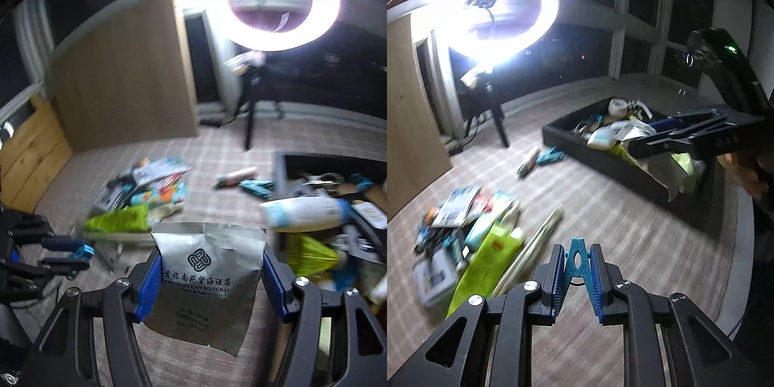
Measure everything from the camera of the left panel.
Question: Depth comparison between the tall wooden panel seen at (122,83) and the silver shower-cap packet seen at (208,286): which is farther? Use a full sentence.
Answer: Of the two, the tall wooden panel seen at (122,83) and the silver shower-cap packet seen at (208,286), the farther is the tall wooden panel.

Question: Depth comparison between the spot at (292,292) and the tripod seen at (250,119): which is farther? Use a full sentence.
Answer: Of the two, the spot at (292,292) and the tripod seen at (250,119), the farther is the tripod seen at (250,119).

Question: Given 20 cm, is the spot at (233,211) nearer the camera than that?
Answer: No

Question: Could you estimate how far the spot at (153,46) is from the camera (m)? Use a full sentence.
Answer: The distance from the camera to the spot at (153,46) is 0.321 m.

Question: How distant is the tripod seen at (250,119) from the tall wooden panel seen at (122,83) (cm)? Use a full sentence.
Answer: The straight-line distance between the tall wooden panel seen at (122,83) and the tripod seen at (250,119) is 34.8 cm.

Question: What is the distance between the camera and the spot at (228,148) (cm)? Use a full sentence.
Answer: The spot at (228,148) lies at roughly 38.6 cm from the camera.

